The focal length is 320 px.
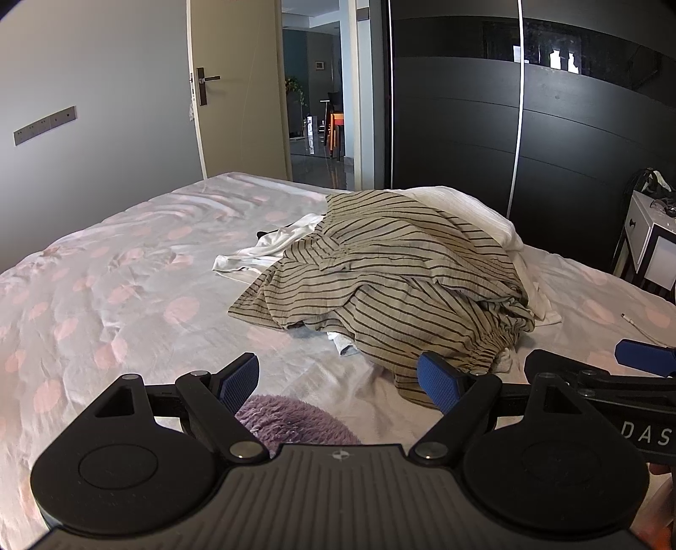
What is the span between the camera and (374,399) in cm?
34.5

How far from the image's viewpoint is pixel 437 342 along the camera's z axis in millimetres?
335

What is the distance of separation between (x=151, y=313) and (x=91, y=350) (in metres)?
0.129

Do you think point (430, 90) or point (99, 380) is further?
point (430, 90)

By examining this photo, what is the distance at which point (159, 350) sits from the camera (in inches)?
15.68

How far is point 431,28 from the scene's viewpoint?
1210mm

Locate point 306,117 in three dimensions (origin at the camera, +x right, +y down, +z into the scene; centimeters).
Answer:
(-50.1, -250.5, 432.1)

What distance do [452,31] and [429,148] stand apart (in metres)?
0.702

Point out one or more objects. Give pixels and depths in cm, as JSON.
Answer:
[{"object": "bed", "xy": [105, 288], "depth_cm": 53.8}]

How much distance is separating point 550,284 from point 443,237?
307mm

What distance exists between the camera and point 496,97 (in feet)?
3.945

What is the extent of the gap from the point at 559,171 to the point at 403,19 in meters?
1.169

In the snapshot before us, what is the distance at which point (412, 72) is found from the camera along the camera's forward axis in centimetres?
142.4

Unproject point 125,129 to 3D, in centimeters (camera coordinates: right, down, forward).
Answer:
(-126.7, -89.9, 137.3)

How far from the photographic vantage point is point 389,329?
0.358 meters

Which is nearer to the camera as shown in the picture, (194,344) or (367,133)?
(194,344)

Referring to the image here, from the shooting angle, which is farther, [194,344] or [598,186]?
[598,186]

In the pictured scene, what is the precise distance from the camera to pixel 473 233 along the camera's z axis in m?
0.424
